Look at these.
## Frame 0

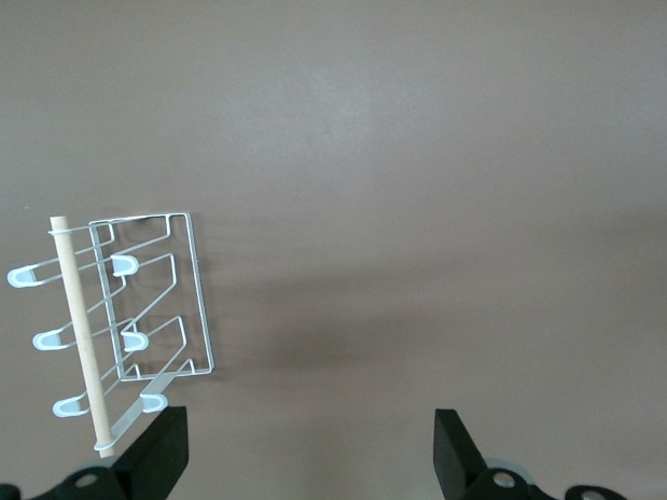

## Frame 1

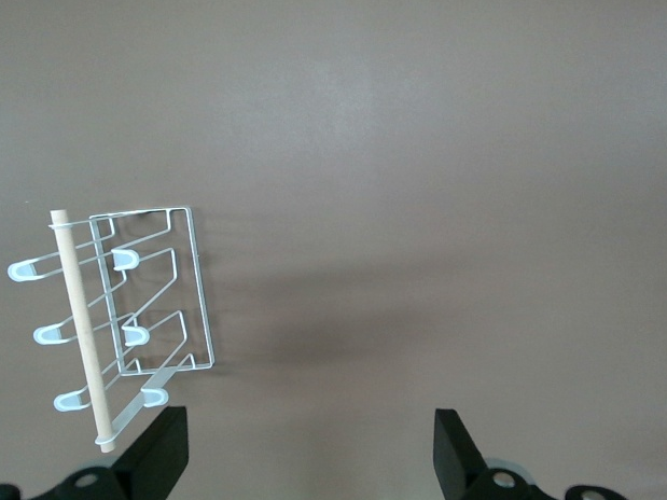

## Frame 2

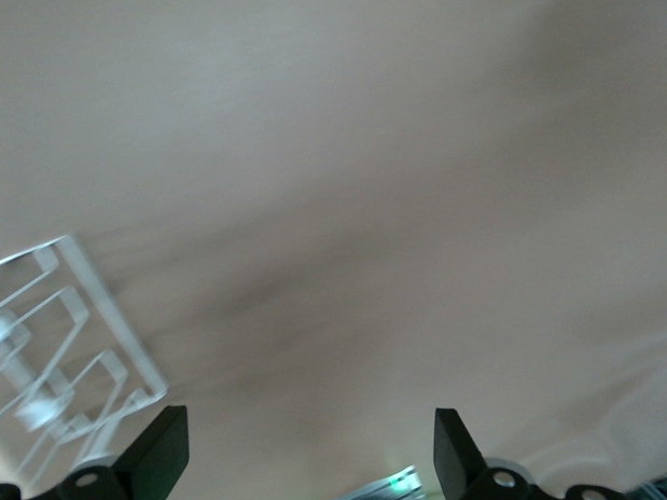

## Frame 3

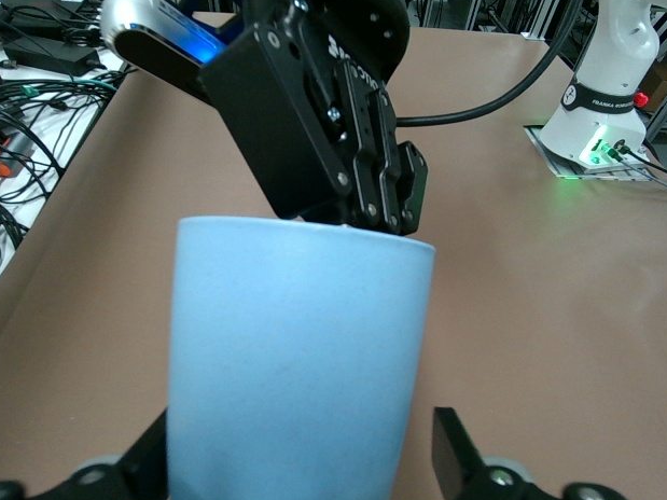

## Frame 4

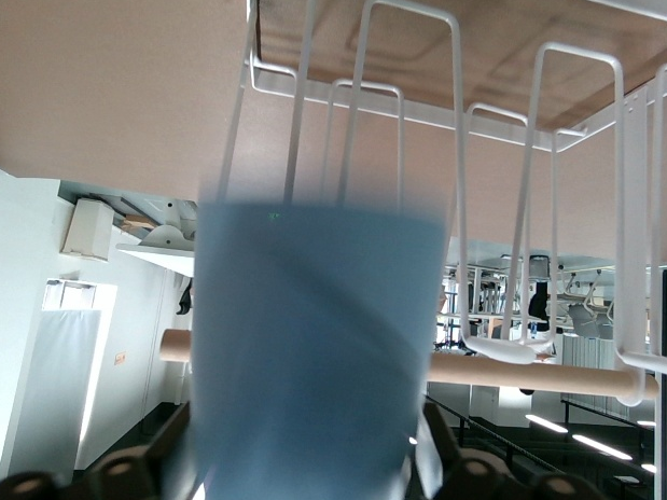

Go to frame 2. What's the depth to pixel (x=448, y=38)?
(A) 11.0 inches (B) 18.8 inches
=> (B)
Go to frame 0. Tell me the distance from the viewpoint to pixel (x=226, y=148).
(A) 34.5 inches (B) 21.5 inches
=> (B)
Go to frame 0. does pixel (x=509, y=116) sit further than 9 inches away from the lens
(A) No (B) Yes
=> (B)
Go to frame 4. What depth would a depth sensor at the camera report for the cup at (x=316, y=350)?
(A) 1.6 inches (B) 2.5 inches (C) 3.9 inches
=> (C)
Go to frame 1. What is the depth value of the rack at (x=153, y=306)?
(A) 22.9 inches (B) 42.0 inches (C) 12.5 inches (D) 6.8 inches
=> (A)
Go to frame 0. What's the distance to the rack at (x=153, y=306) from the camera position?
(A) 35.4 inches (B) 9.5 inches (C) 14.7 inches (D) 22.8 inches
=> (D)
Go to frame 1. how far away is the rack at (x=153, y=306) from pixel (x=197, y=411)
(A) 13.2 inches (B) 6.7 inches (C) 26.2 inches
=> (B)
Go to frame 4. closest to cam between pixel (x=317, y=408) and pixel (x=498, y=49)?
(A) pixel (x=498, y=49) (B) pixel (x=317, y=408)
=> (B)
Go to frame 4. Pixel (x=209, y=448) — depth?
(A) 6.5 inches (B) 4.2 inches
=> (B)
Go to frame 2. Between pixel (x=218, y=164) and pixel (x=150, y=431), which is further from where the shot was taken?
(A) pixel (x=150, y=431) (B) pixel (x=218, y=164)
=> (B)
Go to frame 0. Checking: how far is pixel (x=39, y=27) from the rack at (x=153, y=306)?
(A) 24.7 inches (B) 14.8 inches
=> (B)
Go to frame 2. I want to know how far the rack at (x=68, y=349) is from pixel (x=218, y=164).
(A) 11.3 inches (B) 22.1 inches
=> (A)
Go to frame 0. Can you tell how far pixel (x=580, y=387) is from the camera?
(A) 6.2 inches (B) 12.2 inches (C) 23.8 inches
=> (C)
